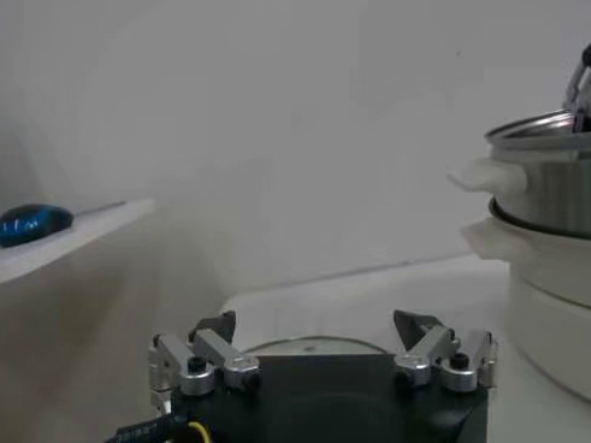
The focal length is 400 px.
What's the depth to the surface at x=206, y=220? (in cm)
approx. 71.4cm
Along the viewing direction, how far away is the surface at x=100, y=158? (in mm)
approx. 710mm
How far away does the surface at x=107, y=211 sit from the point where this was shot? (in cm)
approx. 57.5cm
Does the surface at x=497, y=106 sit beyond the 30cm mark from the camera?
yes
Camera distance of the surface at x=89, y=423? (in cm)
approx. 84.0cm
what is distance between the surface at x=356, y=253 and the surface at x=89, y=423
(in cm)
approx. 68.4cm
